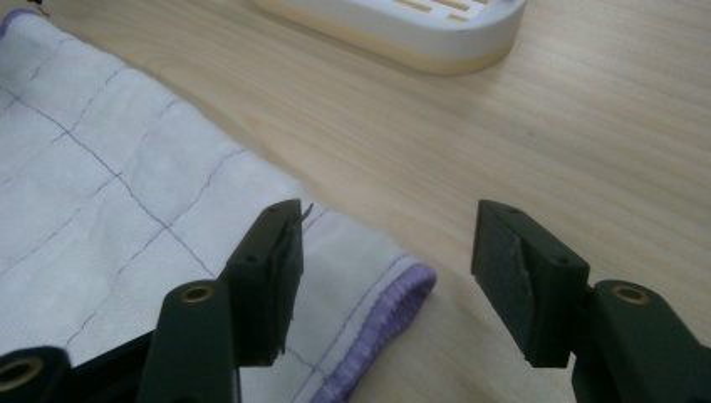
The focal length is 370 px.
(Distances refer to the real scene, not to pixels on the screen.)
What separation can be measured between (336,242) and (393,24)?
10.5 cm

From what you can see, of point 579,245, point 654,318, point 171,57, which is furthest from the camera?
point 171,57

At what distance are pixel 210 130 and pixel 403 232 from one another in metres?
0.09

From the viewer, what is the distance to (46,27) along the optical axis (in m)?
0.19

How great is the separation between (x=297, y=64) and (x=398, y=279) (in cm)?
13.1

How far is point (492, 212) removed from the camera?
9.1 centimetres

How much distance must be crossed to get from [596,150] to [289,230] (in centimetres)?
13.2

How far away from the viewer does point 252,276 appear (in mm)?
67

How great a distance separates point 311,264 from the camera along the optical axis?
0.382 ft

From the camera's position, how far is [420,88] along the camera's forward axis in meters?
0.17

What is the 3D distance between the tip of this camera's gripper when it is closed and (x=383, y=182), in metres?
0.04

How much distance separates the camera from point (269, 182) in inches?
5.38

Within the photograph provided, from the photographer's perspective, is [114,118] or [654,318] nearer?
[654,318]

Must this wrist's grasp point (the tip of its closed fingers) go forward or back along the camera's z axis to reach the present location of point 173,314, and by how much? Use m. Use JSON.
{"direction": "back", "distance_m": 0.053}

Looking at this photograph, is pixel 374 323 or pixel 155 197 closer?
pixel 374 323

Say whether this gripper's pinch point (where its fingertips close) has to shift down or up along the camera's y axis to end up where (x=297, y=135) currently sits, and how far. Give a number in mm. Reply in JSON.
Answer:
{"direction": "up", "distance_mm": 37}

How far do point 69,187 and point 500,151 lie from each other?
0.18m

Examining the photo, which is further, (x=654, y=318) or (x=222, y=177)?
(x=222, y=177)

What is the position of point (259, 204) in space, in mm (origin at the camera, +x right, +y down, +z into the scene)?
(-35, 1, 133)

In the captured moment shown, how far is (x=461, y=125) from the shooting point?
0.16 meters

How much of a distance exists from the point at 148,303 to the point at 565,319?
116 mm

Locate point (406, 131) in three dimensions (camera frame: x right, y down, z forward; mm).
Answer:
(23, -31, 162)

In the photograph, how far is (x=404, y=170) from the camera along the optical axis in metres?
0.15

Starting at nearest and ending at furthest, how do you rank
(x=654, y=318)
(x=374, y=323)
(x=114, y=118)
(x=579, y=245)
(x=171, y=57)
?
(x=654, y=318)
(x=374, y=323)
(x=579, y=245)
(x=114, y=118)
(x=171, y=57)

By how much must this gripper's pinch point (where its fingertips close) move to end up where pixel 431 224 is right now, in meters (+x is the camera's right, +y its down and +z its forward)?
(0.021, 0.002, 0.028)

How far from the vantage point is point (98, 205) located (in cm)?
14.8

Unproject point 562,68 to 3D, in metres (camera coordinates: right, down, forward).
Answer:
(0.096, -0.062, 0.168)
